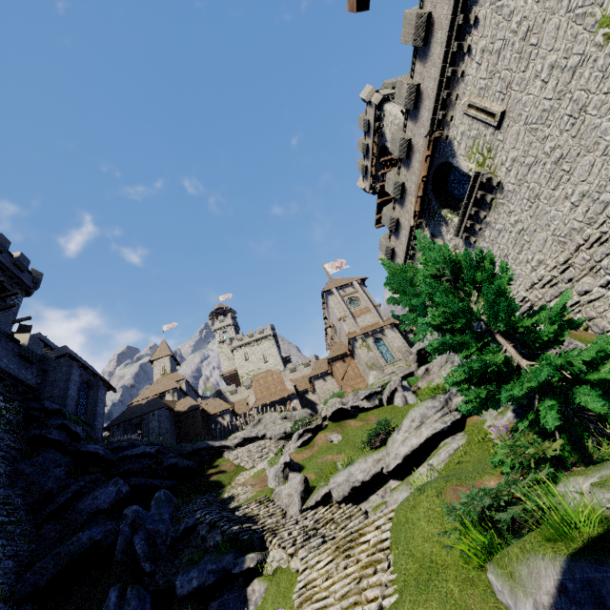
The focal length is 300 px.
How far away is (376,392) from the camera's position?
25.7 metres

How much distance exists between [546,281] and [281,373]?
50764 mm

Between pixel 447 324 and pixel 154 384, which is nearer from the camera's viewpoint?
pixel 447 324

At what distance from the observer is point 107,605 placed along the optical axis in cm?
1423

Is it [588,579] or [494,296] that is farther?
[494,296]

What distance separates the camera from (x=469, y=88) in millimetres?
15227

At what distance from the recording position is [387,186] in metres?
23.7

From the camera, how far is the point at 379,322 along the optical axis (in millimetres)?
40344

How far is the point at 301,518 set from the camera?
1424 centimetres

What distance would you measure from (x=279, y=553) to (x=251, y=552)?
4.98 feet

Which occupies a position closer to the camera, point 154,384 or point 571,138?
point 571,138

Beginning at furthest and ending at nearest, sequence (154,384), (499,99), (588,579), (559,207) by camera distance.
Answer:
(154,384), (499,99), (559,207), (588,579)

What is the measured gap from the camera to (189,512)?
59.6ft

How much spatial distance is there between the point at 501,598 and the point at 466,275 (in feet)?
22.6

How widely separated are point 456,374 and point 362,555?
603cm

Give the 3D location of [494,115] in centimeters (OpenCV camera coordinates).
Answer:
(893, -893, 1439)

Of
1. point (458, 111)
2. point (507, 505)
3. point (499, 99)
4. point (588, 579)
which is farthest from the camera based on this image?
point (458, 111)

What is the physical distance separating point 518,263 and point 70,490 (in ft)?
98.9

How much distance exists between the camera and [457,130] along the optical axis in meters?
16.8

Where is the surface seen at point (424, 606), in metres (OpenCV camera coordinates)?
(2.26, 5.70, 5.77)

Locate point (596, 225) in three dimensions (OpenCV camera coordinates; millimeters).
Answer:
(11315, -3093, 11852)

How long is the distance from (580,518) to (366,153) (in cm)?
3864

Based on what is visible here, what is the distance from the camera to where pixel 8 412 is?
19516 millimetres
